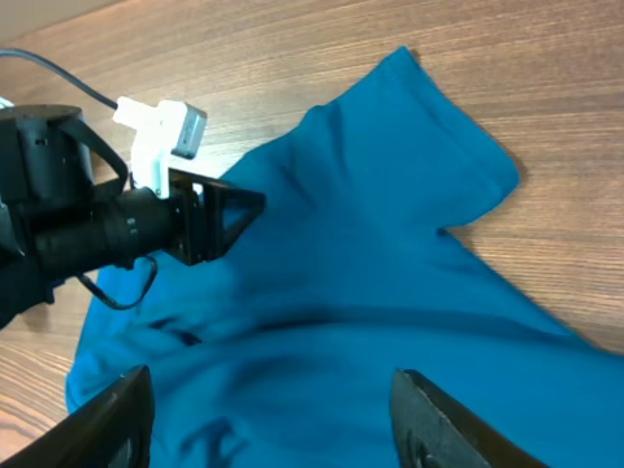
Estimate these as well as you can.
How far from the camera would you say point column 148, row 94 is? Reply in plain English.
The distance between the lens and point column 148, row 94 is 53 cm.

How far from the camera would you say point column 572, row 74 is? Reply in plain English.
The distance between the lens and point column 572, row 74 is 34 cm.

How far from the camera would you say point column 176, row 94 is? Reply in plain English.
The distance between the lens and point column 176, row 94 is 51 cm.

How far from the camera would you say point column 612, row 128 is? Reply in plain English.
The distance between the lens and point column 612, row 128 is 33 cm.

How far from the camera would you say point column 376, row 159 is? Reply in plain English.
The distance between the lens and point column 376, row 159 is 39 cm.

